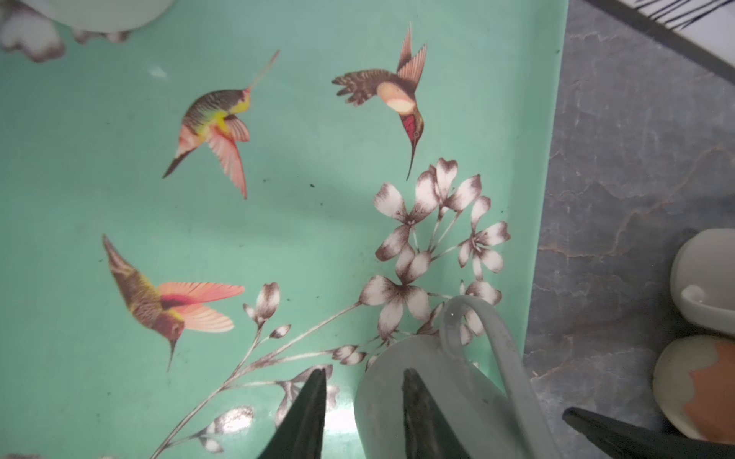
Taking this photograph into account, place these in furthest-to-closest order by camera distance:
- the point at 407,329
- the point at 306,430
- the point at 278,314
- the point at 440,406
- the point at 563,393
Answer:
the point at 563,393 → the point at 407,329 → the point at 278,314 → the point at 440,406 → the point at 306,430

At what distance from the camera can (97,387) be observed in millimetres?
134

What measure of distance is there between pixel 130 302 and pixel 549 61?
317 millimetres

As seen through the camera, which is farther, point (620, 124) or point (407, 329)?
point (620, 124)

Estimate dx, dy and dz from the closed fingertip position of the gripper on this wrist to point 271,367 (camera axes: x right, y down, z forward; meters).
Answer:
(-0.055, 0.024, 0.060)

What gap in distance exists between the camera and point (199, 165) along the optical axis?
0.141 m

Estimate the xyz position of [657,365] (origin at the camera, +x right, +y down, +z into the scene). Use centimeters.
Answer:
(26.4, 11.1, 23.1)

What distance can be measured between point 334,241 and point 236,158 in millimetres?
71

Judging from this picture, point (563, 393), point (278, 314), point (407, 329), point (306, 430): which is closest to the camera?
point (306, 430)

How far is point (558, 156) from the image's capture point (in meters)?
0.204

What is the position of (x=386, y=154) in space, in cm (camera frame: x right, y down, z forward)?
(1.4, -4.8, 16.6)

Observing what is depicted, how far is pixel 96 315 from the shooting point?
0.132 meters

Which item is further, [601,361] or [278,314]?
[601,361]

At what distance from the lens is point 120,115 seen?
0.132 m

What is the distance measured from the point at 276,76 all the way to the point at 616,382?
1.162ft

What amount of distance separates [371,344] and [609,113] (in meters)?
0.262

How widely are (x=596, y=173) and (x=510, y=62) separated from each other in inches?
4.51

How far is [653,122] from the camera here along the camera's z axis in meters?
0.227

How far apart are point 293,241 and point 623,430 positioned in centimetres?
20.7

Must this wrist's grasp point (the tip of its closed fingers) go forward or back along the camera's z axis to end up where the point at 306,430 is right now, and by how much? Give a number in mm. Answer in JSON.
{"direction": "back", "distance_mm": 29}

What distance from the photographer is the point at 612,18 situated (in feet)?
0.700

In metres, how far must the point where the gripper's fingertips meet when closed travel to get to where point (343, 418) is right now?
0.095

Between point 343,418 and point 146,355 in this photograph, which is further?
point 343,418

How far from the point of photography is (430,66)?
0.172 metres

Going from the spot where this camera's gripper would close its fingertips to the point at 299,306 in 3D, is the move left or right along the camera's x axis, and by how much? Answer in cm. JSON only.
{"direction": "left", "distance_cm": 3.9}

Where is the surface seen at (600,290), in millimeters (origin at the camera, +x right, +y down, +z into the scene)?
(202, 45, 220)

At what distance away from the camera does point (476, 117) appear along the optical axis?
181mm
